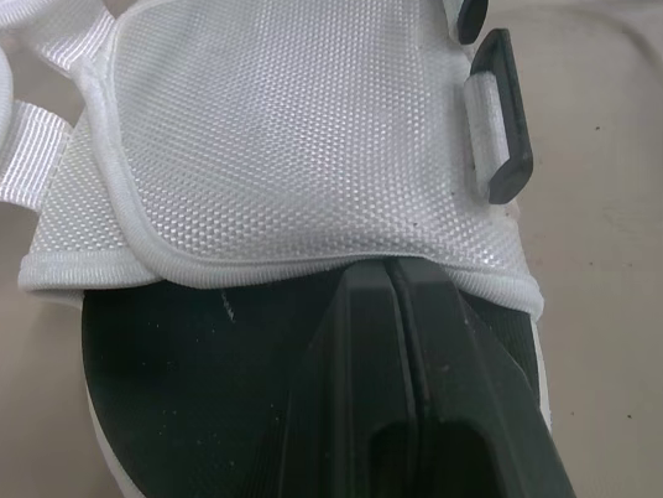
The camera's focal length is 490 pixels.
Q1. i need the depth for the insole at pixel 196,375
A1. The distance between the lens and the insole at pixel 196,375 is 98mm.

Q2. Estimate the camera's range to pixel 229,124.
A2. From the lens, pixel 229,124 is about 111mm away.

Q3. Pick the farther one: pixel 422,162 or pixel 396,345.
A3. Of pixel 422,162 and pixel 396,345, the one farther from the camera is pixel 422,162.

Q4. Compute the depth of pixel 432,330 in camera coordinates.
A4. The depth of pixel 432,330 is 64mm.

